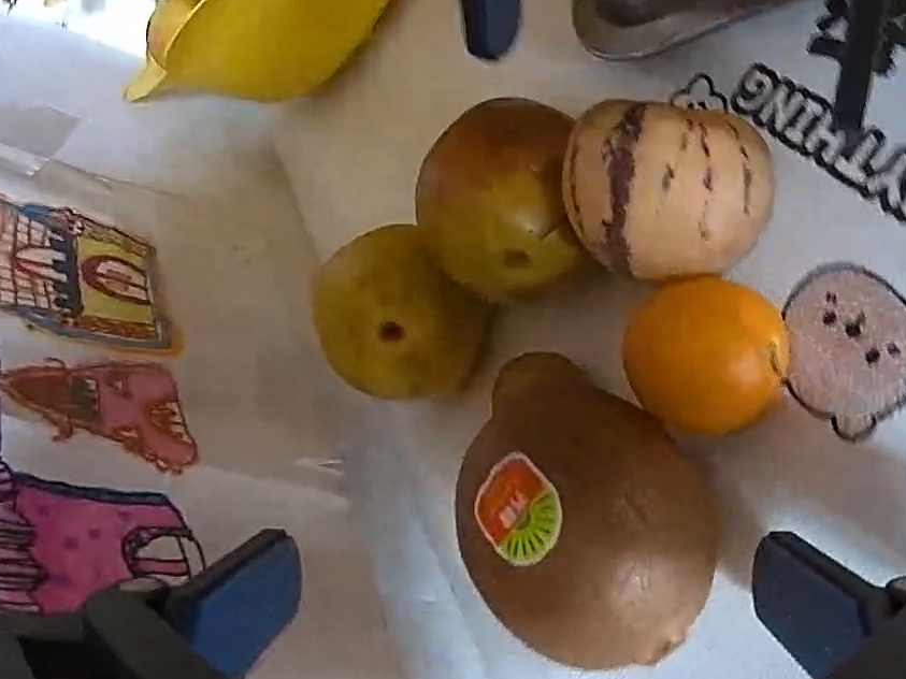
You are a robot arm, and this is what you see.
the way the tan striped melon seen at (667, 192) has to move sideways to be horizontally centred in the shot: left.
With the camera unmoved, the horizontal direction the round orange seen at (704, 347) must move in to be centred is left.
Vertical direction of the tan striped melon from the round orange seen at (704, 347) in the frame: up
